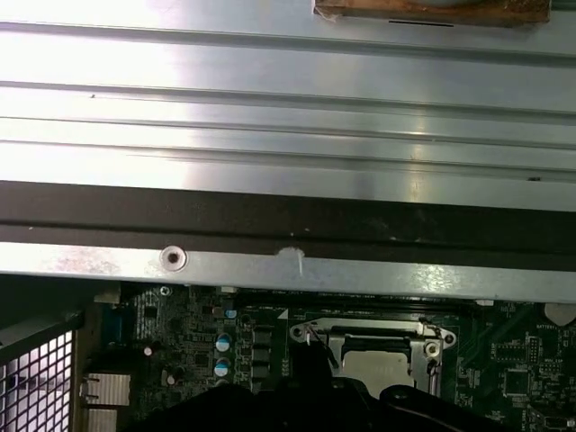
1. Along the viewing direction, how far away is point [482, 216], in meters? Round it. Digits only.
0.07
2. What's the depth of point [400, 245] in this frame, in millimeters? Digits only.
70
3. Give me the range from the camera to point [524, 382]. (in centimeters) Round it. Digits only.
22
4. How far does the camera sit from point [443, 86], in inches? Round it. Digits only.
10
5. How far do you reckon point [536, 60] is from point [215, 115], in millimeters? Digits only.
227
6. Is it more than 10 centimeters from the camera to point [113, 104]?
yes
